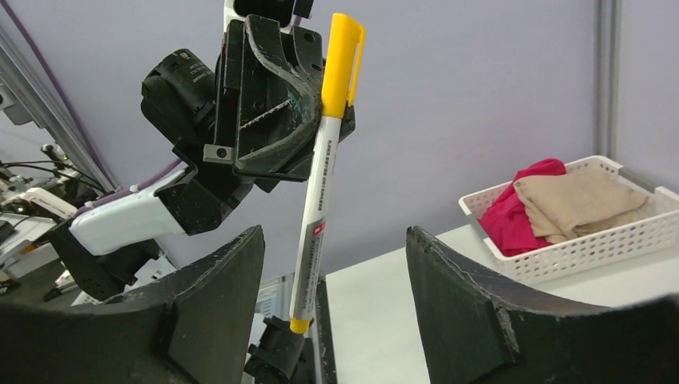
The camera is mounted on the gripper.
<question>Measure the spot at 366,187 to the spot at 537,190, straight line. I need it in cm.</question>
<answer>Approximately 33.3 centimetres.</answer>
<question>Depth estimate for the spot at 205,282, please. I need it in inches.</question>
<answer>Maybe 3.4 inches.</answer>
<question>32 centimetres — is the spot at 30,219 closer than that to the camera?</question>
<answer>no</answer>
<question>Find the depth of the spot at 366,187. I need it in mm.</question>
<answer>It's roughly 771 millimetres from the lens.</answer>
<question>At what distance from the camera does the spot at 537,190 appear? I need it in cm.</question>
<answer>Its depth is about 61.4 centimetres.</answer>
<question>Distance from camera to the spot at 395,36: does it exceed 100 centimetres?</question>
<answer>no</answer>
